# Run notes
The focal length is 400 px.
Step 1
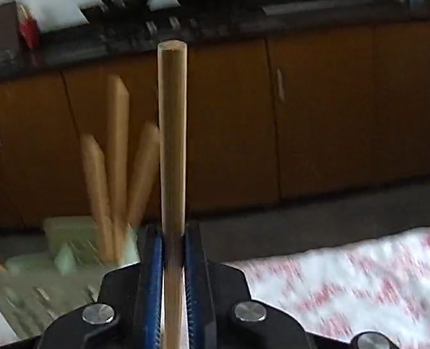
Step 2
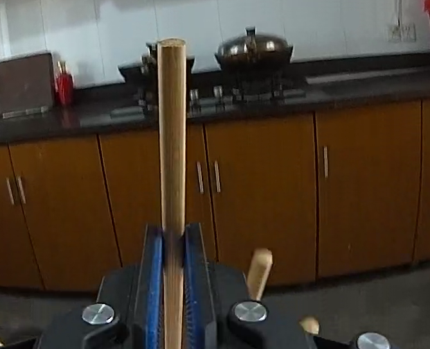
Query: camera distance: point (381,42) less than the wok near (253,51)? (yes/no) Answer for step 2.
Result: No.
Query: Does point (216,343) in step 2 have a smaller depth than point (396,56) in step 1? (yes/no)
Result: Yes.
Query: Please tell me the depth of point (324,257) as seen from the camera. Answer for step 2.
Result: 140 centimeters.
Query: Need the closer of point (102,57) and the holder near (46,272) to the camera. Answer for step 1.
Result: The holder near (46,272).
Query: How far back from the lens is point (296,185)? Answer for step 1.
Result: 153 centimeters.
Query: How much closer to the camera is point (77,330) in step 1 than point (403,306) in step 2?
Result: 119 centimeters.
